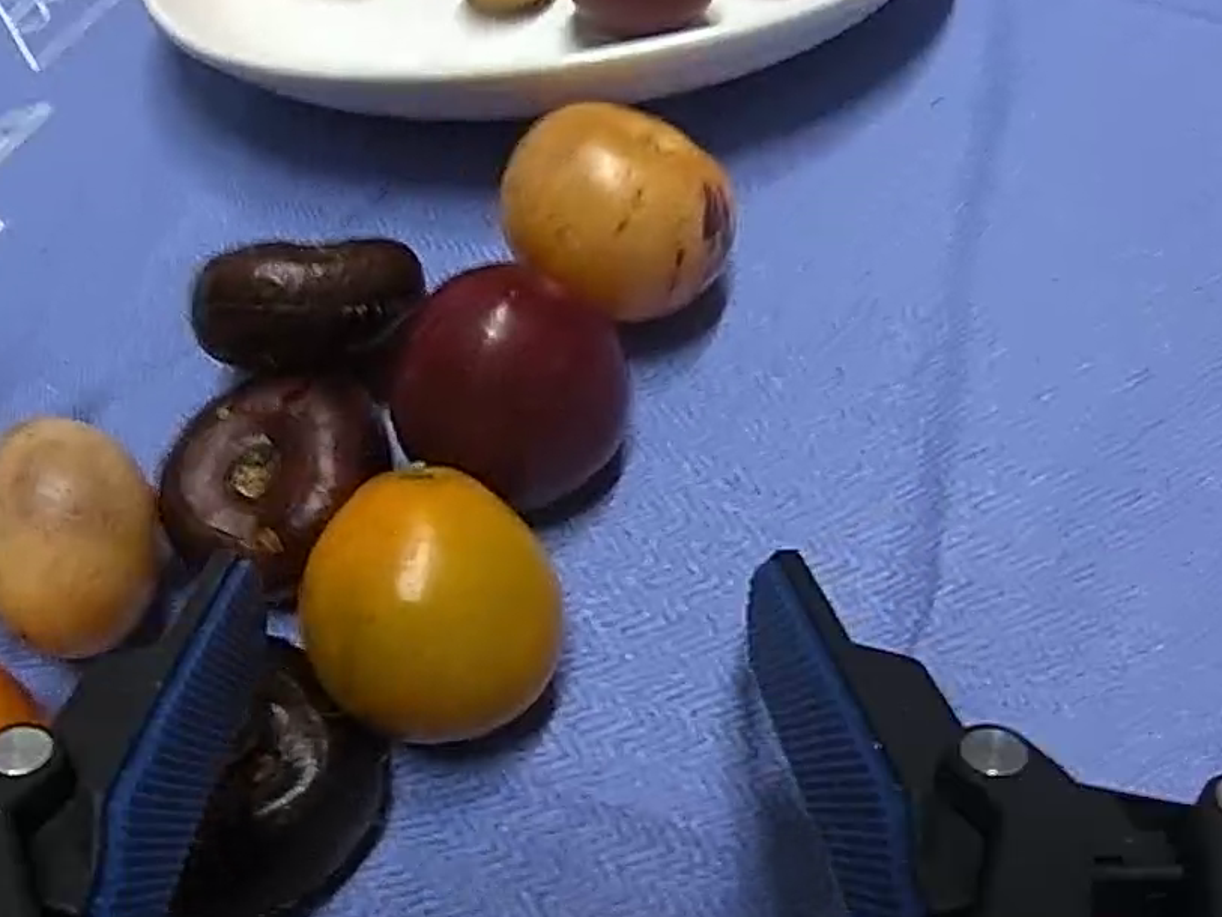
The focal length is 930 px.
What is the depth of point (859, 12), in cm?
19.7
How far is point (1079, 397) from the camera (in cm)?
15.0
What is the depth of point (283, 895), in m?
0.111
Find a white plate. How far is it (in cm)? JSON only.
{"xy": [421, 38], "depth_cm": 24.5}
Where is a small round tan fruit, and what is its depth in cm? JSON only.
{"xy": [62, 519], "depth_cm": 13.6}
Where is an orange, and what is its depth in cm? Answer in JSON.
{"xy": [429, 594], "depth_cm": 11.6}
